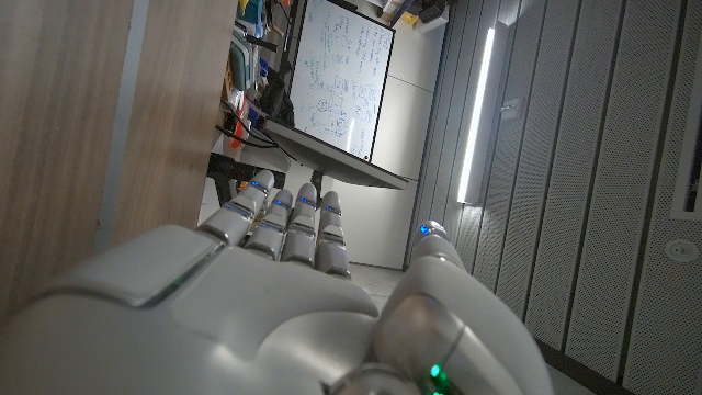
**Question:** How far away from the viewer does the whiteboard at (337, 76) sit? Roughly is fine.
**Answer:** about 2.0 m

**Question:** How far away from the viewer does the spot at pixel (580, 295) sit? Roughly is fine.
**Answer:** about 1.1 m

**Question:** How far away from the viewer does the spot at pixel (568, 295) sit? Roughly is fine.
**Answer:** about 1.2 m

**Question:** How far away from the viewer does the spot at pixel (576, 232) sit? Roughly is fine.
**Answer:** about 1.2 m

**Question:** How far away from the viewer does the spot at pixel (483, 278) sit? Roughly is fine.
**Answer:** about 1.6 m

**Question:** How far away from the viewer does the spot at pixel (538, 271) sit? Roughly is fine.
**Answer:** about 1.3 m

**Question:** Estimate the true distance between the whiteboard at (337, 76) and the spot at pixel (568, 295). Roughly is fine.
**Answer:** about 2.0 m

